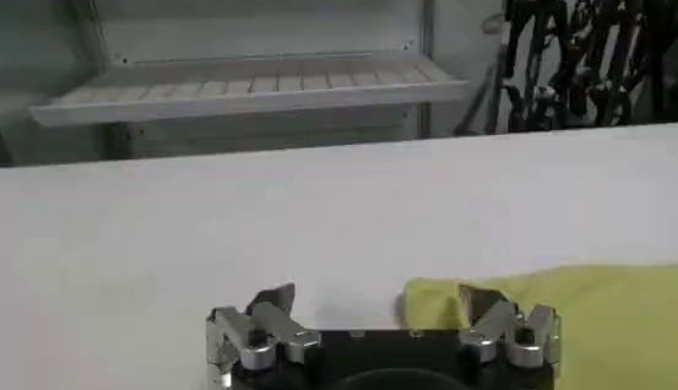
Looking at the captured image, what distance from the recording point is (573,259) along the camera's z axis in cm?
26.5

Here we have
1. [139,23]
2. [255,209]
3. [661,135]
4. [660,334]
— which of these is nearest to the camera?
[660,334]

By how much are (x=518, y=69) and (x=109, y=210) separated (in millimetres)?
1062

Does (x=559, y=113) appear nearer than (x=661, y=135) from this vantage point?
No

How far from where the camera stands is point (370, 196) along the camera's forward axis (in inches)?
13.66

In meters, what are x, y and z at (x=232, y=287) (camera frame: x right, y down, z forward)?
(-0.066, 0.058, 0.256)

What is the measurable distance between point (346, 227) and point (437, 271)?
80 millimetres

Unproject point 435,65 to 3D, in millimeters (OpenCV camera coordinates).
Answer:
(253, -337, 1042)

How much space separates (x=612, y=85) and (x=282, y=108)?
2.919 feet

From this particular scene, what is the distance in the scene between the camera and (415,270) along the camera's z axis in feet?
0.861

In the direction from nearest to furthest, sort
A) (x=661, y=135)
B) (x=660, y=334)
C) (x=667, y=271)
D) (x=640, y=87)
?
(x=660, y=334), (x=667, y=271), (x=661, y=135), (x=640, y=87)

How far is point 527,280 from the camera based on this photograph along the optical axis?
249mm

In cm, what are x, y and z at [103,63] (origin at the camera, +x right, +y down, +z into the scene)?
(-63.8, -35.8, 111.4)

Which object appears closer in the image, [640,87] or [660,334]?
[660,334]

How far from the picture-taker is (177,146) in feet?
4.051

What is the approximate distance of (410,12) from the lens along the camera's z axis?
1152 millimetres

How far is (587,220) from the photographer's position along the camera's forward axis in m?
0.304

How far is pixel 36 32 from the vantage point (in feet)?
2.917

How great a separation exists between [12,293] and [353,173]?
10.48 inches

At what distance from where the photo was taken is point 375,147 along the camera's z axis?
439 millimetres

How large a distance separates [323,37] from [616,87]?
817 mm

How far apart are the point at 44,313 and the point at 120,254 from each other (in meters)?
0.058
